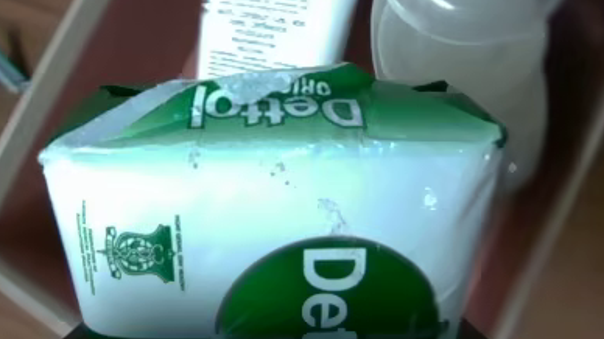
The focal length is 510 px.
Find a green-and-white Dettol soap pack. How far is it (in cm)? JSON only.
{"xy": [273, 232], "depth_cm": 6.0}
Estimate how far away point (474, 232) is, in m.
0.06
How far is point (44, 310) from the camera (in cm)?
18.3
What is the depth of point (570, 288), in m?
0.22
